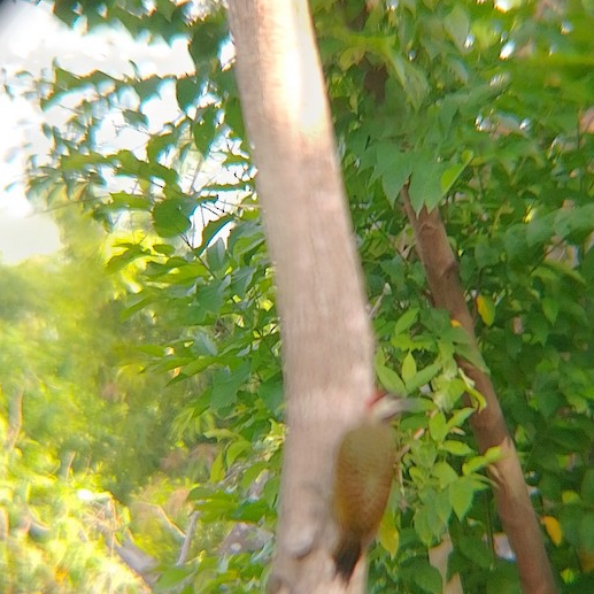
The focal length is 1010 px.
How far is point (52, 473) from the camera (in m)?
1.161
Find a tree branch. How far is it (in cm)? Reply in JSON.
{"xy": [502, 473], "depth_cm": 109.0}
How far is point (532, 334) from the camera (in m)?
1.086
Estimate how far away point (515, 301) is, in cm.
110.1
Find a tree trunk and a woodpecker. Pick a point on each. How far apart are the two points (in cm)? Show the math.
Tree trunk: at (305, 318), depth ≈ 98.0 cm
Woodpecker: at (364, 479), depth ≈ 93.3 cm
Gap across the image ≈ 15.8 cm
Depth gap = 98.0 - 93.3 = 4.7 cm
Total distance = sqrt(gap across the image^2 + depth gap^2) = sqrt(15.8^2 + 4.7^2) = 16.5 cm
